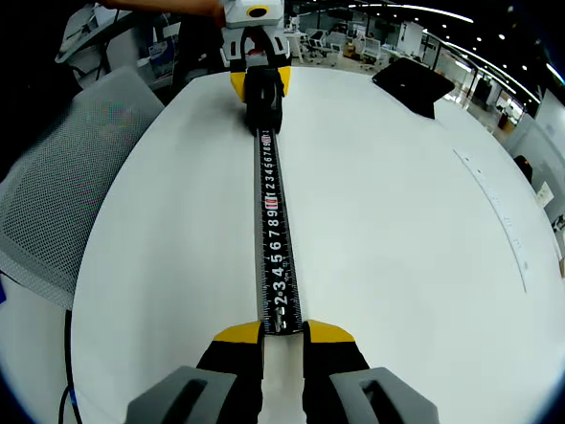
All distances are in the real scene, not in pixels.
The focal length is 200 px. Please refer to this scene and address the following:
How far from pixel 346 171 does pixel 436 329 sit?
18.6 centimetres

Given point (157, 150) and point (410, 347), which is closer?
point (410, 347)

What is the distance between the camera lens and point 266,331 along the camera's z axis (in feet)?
0.351

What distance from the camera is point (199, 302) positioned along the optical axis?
0.130 m

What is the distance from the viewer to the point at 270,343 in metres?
0.114

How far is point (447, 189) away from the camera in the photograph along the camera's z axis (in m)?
0.212

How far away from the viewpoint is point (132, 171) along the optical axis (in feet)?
0.702

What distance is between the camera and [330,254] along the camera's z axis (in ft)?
0.515

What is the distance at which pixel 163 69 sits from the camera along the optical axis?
87.7 centimetres

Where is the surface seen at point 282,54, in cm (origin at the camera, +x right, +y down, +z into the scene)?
(-0.1, -23.4, 23.3)

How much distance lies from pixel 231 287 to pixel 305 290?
5.5cm

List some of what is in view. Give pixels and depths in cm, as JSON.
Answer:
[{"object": "black tape measure case", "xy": [263, 93], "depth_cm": 21.5}]

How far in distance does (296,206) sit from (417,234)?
12.5cm

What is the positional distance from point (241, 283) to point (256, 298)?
0.050 feet

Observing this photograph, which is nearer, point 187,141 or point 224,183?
point 224,183

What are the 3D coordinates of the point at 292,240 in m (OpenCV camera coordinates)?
(0.008, 0.023, 0.163)

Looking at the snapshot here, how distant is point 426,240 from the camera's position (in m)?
0.165

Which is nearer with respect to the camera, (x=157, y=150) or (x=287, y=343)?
(x=287, y=343)
